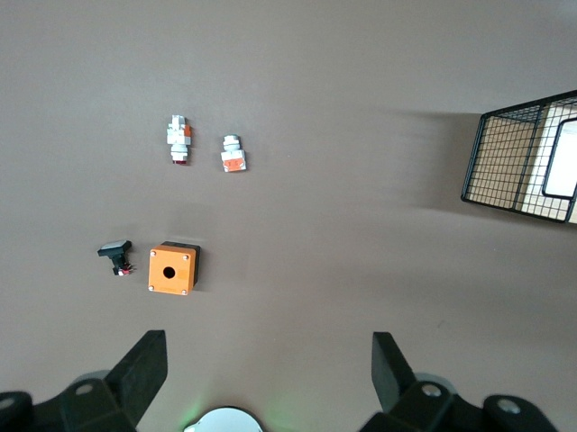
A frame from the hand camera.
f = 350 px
Query: Distance of point (414, 396) from the lens?
Result: ~103 mm
Query: the depth at point (492, 337)?
Result: ~686 mm
Query: Can you tell if point (44, 175) is more than 300 mm away from the camera? (Y/N)
Result: Y
Query: How far is point (335, 45) from me, looking through this camera?
Result: ~603 mm
Query: Next, the distance between point (319, 364) and point (44, 175).
Result: ~645 mm
